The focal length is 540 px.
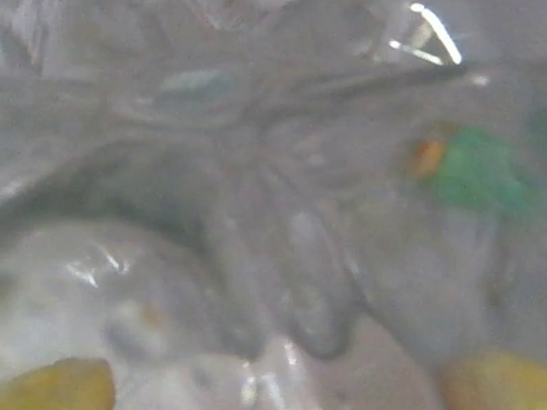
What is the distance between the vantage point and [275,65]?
259 millimetres

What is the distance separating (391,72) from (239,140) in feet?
0.305

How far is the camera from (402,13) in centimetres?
27.8

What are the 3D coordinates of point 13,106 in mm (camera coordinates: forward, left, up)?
(203, 100, 38)

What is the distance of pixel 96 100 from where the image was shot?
0.220m

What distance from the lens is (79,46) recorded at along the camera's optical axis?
214mm

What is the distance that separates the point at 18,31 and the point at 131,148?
6.2 cm

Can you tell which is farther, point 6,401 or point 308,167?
point 308,167

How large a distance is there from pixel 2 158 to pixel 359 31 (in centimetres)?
17.7

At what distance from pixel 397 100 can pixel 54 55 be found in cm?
16.8

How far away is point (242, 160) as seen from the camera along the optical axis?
9.68 inches

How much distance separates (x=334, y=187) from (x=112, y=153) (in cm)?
10.5

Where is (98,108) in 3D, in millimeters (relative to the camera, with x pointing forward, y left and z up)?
(221, 72, 40)

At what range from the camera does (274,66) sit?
259 mm

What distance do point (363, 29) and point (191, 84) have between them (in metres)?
0.096

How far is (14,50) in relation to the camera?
0.658 feet

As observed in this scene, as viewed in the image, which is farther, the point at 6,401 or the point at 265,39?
the point at 265,39

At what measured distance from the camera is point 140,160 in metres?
0.227

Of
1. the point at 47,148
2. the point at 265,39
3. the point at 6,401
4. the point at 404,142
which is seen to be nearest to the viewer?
the point at 6,401

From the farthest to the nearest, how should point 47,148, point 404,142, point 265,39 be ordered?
point 404,142 > point 265,39 > point 47,148

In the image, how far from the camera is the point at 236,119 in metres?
0.250

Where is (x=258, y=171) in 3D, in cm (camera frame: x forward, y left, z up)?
(24.7, 0.7, 1.5)
